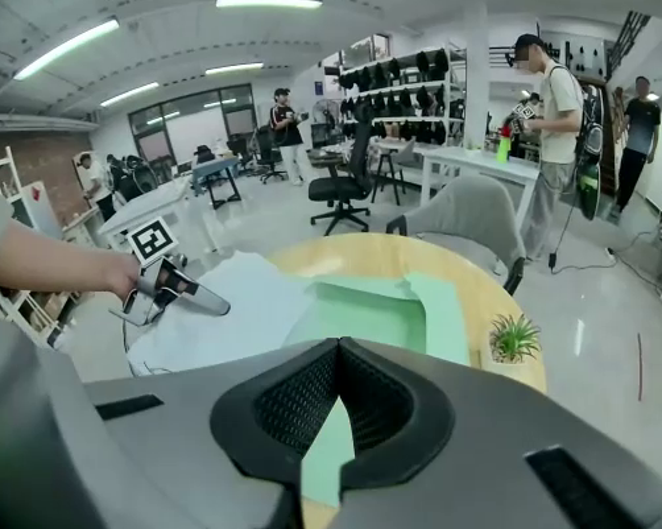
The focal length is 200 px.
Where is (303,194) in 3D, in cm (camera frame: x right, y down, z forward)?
(-43.1, -107.7, 297.0)

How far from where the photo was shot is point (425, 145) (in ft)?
6.93

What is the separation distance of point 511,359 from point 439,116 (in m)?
2.65

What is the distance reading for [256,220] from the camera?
2478mm

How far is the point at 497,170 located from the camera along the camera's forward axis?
0.85m

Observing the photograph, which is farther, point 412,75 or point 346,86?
point 346,86

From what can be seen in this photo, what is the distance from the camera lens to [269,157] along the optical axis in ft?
12.31

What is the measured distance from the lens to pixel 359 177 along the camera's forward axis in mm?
1598

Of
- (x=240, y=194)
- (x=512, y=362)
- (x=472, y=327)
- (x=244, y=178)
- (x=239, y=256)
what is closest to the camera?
(x=512, y=362)

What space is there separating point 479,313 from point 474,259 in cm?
145.6

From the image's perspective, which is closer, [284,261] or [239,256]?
[239,256]

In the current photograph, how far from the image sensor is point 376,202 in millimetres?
2371

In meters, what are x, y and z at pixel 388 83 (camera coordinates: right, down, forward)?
(0.766, -2.481, 2.040)

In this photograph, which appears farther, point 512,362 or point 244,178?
point 244,178

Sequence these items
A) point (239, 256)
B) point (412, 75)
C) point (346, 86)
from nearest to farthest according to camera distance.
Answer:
point (239, 256)
point (412, 75)
point (346, 86)

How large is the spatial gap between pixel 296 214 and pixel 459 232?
203.4 cm

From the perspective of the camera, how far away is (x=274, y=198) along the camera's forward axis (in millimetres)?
3035

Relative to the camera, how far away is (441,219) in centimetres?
78.8

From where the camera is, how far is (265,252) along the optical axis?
6.211 ft

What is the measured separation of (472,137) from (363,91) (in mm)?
1772

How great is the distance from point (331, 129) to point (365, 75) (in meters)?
2.75

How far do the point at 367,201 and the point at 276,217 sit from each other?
1187 millimetres

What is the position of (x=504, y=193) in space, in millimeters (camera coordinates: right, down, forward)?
(647, -251, 562)
